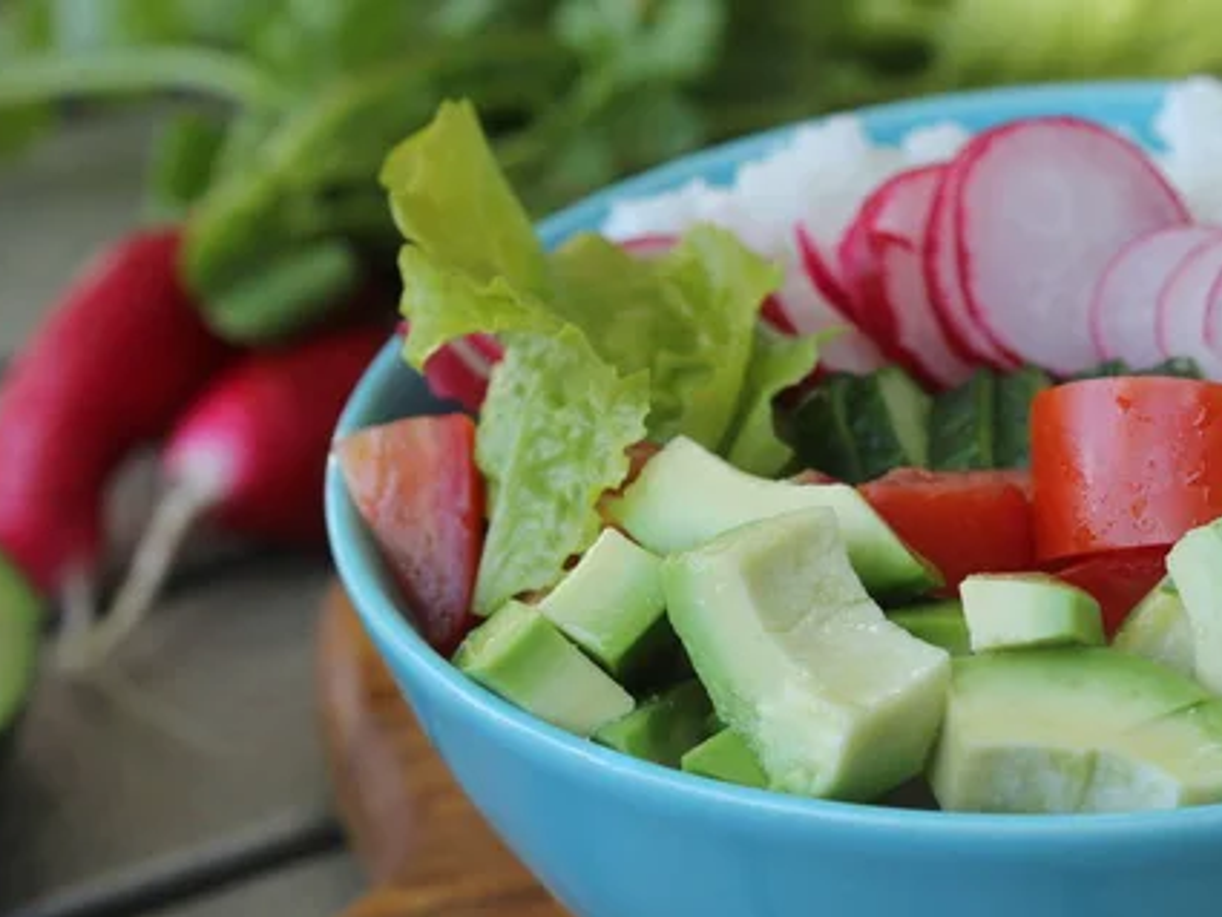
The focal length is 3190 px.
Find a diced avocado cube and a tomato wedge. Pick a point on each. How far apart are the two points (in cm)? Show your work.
Diced avocado cube: pixel (1096, 737), depth: about 30.2 cm
Tomato wedge: pixel (424, 513), depth: about 34.9 cm
Gap in the image plane: about 7.2 cm
Depth gap = 34.9 - 30.2 = 4.7 cm
Total distance = sqrt(gap in the image plane^2 + depth gap^2) = sqrt(7.2^2 + 4.7^2) = 8.6 cm
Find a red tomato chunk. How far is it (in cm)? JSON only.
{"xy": [1131, 461], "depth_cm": 32.5}
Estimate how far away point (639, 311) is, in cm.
36.8
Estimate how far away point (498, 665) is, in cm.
32.2
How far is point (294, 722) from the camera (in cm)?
47.2
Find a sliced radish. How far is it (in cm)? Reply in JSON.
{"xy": [1050, 228], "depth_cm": 37.5}
